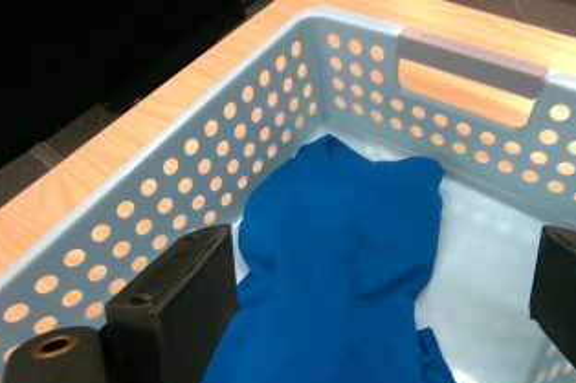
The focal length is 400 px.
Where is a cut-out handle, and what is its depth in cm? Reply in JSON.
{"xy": [472, 63], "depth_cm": 20.3}
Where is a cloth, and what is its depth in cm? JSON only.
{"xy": [332, 275], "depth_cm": 19.4}
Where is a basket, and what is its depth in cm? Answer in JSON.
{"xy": [235, 149], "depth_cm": 23.3}
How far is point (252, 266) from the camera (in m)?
0.217
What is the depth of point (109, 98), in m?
1.133
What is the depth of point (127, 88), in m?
1.156
